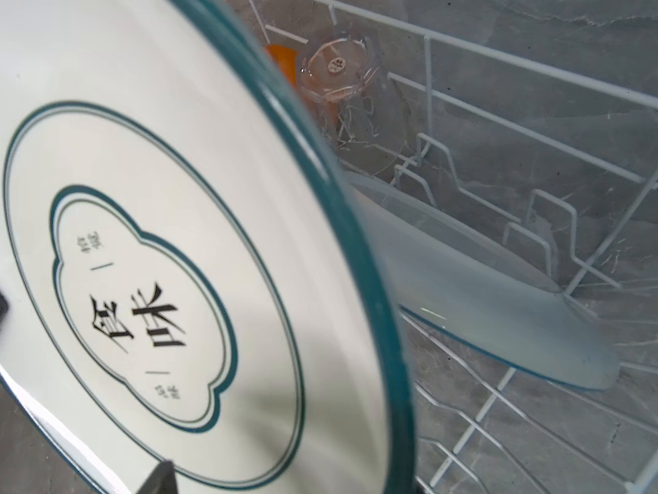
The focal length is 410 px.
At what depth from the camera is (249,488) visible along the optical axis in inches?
4.40

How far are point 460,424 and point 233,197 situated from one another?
0.959 ft

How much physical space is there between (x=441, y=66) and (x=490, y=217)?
14.9 centimetres

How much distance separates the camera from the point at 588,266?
31.1 cm

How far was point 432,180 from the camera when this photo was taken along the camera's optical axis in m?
0.370

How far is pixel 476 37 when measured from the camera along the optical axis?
0.395 metres

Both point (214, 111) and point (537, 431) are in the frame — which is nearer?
point (214, 111)

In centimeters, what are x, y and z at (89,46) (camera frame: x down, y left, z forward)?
(-3.7, 4.7, 7.5)

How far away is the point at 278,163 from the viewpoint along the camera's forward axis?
6.2 centimetres

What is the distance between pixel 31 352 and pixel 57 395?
0.75 inches

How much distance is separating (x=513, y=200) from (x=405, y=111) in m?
0.126

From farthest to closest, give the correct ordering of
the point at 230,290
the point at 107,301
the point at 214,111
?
the point at 107,301 > the point at 230,290 > the point at 214,111

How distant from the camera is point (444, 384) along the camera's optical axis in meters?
0.321

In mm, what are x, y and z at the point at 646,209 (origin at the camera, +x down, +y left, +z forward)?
(-24, -217, 313)

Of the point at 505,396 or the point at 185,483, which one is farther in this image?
the point at 505,396

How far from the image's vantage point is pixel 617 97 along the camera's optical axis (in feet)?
1.116

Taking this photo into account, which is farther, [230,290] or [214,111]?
[230,290]

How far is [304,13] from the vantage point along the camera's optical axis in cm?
48.1

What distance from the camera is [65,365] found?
0.476 feet

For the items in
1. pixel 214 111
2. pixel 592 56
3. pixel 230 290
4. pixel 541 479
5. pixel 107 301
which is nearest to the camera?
pixel 214 111

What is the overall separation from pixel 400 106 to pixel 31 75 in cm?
35.3

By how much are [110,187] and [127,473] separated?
111 millimetres

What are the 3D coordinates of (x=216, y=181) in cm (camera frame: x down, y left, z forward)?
(-1.1, 2.1, 7.4)
